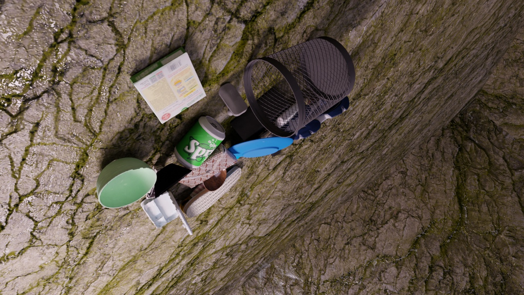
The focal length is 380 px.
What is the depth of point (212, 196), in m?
1.310
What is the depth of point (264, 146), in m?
1.209
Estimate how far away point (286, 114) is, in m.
1.156
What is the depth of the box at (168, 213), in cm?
123.5
